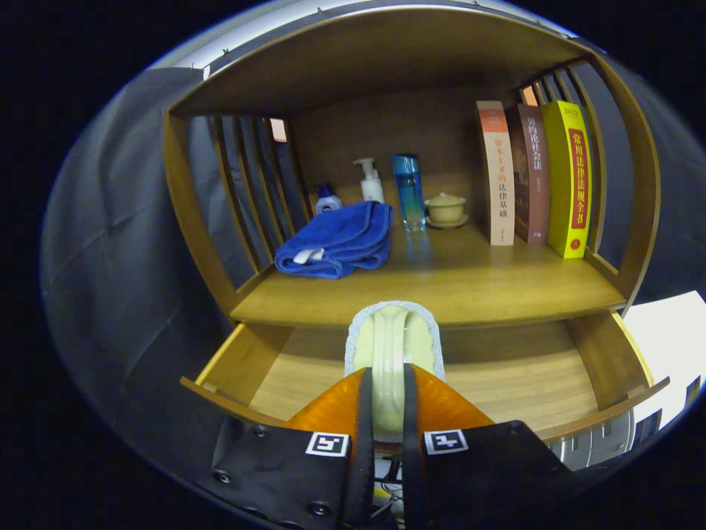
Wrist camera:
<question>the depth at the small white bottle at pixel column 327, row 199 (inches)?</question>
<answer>Roughly 21.4 inches.</answer>
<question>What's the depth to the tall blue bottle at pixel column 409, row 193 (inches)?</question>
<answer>Close to 18.2 inches.</answer>
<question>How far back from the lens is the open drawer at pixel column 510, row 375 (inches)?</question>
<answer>Somewhere near 9.4 inches.</answer>
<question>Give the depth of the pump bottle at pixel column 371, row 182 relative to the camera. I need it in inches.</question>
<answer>I'd say 19.5 inches.</answer>
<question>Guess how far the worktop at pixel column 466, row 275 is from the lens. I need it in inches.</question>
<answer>Close to 11.5 inches.</answer>
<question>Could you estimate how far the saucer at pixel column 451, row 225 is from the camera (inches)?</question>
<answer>The saucer at pixel column 451, row 225 sits about 17.7 inches away.</answer>
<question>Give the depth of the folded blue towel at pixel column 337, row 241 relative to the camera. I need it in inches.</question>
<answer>The folded blue towel at pixel column 337, row 241 sits about 14.6 inches away.</answer>
